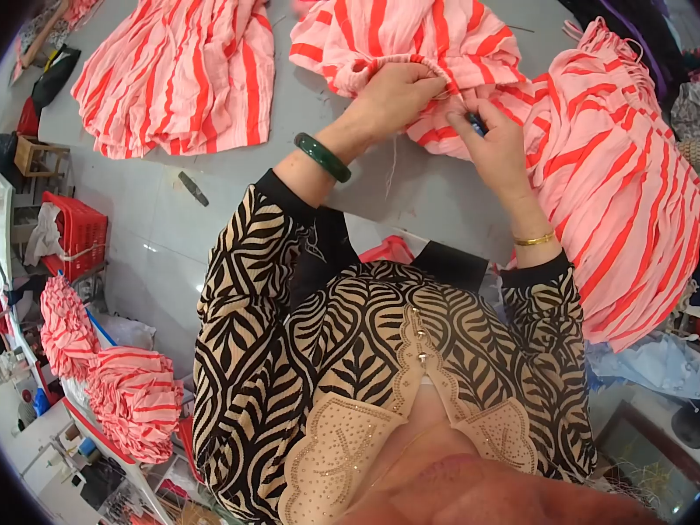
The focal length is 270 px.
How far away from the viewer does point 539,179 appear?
0.29m

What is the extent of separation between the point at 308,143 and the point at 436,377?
235mm

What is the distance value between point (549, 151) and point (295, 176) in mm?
334

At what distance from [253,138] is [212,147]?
69 mm

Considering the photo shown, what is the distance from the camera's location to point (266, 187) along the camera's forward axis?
231 millimetres

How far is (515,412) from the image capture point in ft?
0.54

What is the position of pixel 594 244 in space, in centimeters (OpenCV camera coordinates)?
(33.7, -2.2, 25.6)

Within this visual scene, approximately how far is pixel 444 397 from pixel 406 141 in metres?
0.29

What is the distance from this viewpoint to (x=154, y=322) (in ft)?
4.12

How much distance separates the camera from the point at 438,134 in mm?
274

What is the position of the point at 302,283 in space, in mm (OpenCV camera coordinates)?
(-90, 40, 505)

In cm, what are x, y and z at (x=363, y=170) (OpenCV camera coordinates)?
(1.6, -11.7, 32.8)

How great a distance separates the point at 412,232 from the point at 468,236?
78 mm

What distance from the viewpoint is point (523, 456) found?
0.13m

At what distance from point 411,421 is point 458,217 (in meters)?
0.26

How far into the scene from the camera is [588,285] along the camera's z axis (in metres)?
0.28

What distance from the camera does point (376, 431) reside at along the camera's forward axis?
14.8 centimetres

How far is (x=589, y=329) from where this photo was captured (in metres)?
0.30
